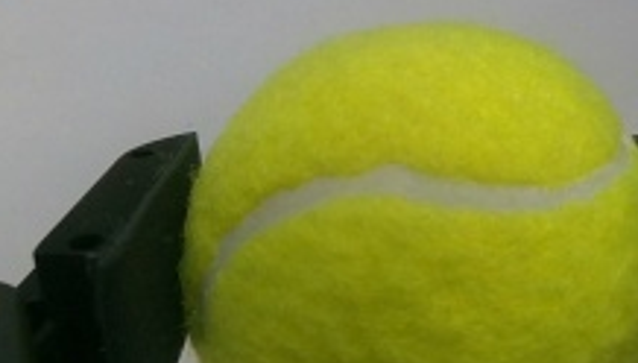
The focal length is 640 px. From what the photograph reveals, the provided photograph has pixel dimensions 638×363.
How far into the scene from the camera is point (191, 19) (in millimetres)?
271

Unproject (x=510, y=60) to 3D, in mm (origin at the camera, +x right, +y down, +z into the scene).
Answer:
(25, -16, 83)

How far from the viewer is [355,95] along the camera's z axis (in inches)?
3.15

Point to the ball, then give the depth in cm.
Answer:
(425, 267), 7.2 cm

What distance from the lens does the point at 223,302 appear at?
0.084 m

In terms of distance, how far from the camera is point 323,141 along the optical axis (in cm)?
7.9

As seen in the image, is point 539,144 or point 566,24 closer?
point 539,144

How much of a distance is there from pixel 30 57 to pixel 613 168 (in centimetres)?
22.7

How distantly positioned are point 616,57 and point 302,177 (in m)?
0.261

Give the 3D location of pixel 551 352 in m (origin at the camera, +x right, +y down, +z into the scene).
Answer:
(0.028, 0.020, 0.073)

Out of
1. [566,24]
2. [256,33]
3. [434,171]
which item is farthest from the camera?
[566,24]

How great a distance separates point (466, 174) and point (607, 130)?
0.076 feet

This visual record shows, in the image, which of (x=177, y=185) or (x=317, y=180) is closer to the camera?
(x=317, y=180)

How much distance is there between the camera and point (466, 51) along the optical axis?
0.273 feet

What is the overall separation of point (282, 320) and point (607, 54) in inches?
10.45

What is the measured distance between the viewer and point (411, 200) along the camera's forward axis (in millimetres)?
74

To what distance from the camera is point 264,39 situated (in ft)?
0.882

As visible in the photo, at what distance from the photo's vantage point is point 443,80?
0.080 meters
